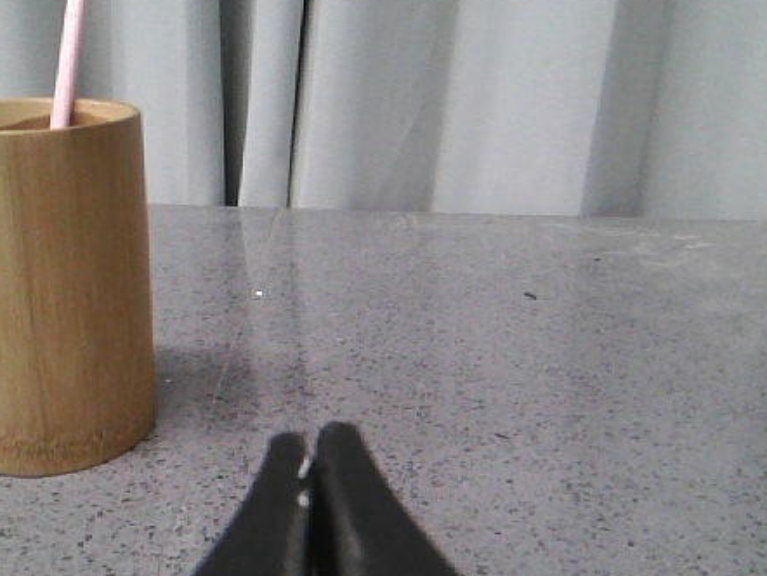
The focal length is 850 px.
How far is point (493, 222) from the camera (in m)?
0.663
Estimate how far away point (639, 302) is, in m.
0.503
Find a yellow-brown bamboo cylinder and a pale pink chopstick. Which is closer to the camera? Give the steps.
Yellow-brown bamboo cylinder: pixel (40, 285), depth ~ 29.2 cm
Pale pink chopstick: pixel (73, 6), depth ~ 35.5 cm
Compare the depths: 29.2 < 35.5
Closer to the camera: yellow-brown bamboo cylinder
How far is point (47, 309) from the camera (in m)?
0.295
